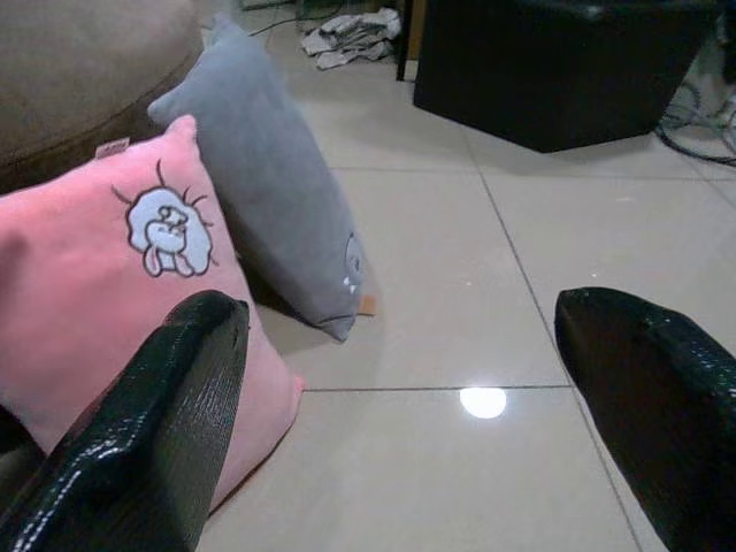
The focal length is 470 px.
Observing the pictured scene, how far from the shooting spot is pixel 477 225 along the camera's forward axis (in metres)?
0.863

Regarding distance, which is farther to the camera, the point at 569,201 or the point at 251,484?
the point at 569,201

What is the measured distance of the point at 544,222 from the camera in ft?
2.892

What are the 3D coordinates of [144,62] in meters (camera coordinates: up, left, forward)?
(0.210, 0.222, 0.463)

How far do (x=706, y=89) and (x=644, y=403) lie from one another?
1436mm

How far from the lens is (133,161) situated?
365mm

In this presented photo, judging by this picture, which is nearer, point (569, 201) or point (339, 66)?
point (569, 201)

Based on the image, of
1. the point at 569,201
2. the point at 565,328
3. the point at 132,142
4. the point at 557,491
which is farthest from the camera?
the point at 569,201

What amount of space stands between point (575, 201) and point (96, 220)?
2.827 feet

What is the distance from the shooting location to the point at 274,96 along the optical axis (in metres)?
0.529

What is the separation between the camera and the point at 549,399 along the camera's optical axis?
61.9 cm

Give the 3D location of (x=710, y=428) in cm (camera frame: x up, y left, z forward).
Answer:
(-2.1, -4.7, 6.4)

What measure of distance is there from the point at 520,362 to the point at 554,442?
11.8cm

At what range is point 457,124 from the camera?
1.144 meters

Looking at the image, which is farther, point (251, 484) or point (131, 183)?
point (251, 484)

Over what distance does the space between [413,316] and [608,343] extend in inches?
24.55

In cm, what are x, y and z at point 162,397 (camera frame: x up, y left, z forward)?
(-1.7, 2.8, 6.3)

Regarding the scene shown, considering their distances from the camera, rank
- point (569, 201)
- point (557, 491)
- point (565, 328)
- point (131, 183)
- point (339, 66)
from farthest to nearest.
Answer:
point (339, 66) → point (569, 201) → point (557, 491) → point (131, 183) → point (565, 328)

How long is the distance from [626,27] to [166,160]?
93.3 cm

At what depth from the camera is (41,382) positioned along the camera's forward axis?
0.326 metres

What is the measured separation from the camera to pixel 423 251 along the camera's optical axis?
0.809 m

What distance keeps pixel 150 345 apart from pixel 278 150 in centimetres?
47.7

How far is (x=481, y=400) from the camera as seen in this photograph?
2.005 ft
